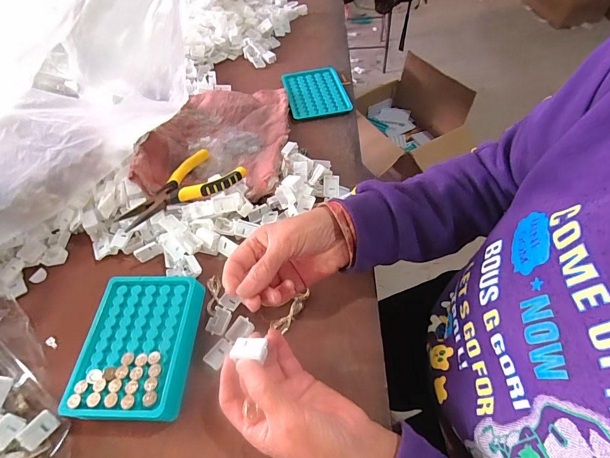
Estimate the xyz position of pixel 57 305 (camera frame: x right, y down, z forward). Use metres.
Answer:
(-0.282, 0.087, 0.393)

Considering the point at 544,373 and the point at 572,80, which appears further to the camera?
the point at 572,80

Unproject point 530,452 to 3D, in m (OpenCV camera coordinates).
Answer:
(0.146, 0.144, 0.222)

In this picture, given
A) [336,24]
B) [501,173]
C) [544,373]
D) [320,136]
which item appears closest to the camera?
[544,373]

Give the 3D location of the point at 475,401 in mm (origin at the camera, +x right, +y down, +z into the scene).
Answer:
(141, 142, 283)

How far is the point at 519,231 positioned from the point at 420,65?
132.3 cm

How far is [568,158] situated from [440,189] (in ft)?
0.372

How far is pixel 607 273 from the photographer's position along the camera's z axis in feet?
0.623

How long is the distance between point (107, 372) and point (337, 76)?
0.554m

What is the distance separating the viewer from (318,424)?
0.250m

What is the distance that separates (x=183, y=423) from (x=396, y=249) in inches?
9.87

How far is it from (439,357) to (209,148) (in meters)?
0.402

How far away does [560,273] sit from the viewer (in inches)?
8.55

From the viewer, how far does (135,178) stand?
0.417 meters

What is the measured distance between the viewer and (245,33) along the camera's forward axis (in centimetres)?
67.3

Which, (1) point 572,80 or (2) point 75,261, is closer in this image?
(1) point 572,80

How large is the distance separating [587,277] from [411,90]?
57.45 inches

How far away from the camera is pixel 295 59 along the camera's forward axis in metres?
0.664

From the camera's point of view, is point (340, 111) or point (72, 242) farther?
point (340, 111)

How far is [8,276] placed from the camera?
40.2cm

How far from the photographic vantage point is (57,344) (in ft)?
1.195

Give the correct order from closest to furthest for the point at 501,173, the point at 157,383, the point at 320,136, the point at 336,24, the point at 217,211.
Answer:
the point at 157,383
the point at 501,173
the point at 217,211
the point at 320,136
the point at 336,24

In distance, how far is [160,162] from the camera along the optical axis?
0.442 meters
